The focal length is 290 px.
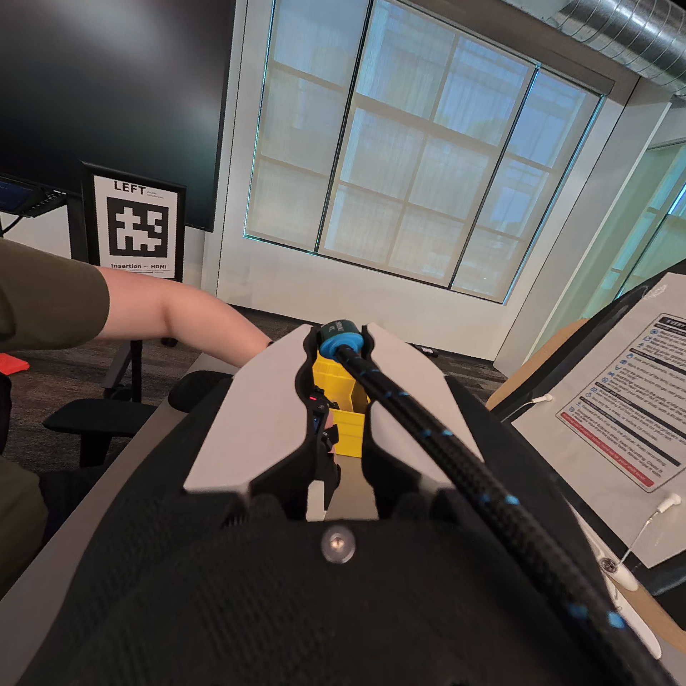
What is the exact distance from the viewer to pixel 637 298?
0.39 metres

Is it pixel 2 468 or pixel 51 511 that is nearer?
pixel 2 468

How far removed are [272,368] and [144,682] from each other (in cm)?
7.1

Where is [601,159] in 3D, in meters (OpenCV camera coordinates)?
(2.484, -1.766, 2.770)

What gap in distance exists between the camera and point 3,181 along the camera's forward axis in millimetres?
1224

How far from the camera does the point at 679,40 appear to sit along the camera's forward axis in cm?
190.0

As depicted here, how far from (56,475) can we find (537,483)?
2.318 feet

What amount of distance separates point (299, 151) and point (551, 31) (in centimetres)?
222.1

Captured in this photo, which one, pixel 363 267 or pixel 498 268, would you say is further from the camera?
pixel 498 268

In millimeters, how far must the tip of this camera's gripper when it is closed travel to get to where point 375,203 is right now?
3045

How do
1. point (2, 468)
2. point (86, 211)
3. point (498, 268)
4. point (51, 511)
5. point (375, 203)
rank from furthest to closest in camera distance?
1. point (498, 268)
2. point (375, 203)
3. point (86, 211)
4. point (51, 511)
5. point (2, 468)

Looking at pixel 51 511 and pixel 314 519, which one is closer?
pixel 314 519

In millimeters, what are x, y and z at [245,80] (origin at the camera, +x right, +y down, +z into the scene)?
(-781, -2114, 2319)

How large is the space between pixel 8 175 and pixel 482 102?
11.023ft

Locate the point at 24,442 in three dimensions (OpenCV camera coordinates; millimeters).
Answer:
(-1278, 398, 1155)

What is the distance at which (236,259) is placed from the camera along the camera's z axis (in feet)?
9.34

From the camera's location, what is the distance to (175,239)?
35.84 inches

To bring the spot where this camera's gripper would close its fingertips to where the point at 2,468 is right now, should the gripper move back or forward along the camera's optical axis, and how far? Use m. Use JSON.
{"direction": "forward", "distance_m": 0.216}

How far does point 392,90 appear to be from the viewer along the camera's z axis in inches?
98.52

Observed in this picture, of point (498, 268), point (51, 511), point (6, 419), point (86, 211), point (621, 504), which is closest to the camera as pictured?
point (621, 504)

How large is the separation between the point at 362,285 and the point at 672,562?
295.0cm

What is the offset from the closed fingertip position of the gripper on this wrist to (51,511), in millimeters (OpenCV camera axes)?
(-427, 254, 278)

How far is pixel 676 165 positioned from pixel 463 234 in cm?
229.9

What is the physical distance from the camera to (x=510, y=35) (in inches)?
93.01

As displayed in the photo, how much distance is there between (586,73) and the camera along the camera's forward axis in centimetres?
251.8

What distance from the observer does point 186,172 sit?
1.29 metres

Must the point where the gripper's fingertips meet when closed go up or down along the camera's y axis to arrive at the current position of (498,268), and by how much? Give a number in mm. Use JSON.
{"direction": "up", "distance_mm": 830}
